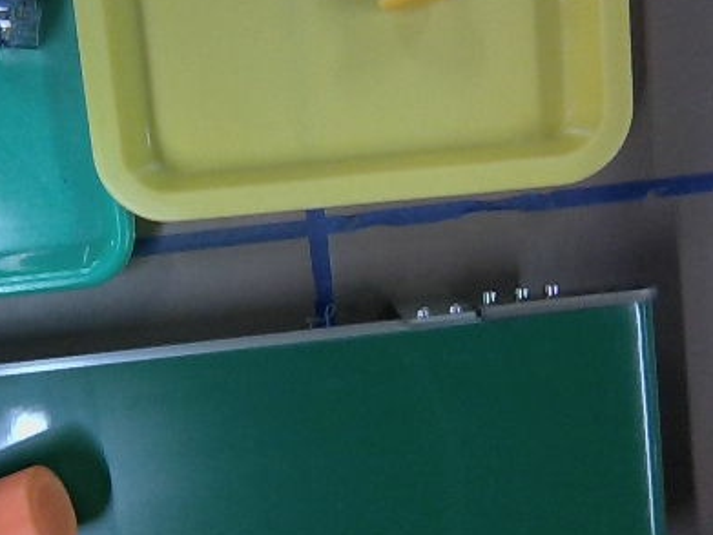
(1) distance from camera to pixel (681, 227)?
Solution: 0.459 m
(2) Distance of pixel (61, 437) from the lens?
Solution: 0.387 m
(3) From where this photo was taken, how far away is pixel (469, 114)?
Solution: 0.445 m
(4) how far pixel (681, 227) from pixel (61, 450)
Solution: 0.334 m
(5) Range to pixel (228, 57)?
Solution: 0.437 m
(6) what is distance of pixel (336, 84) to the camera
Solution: 0.441 m
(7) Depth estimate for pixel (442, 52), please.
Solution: 0.441 m
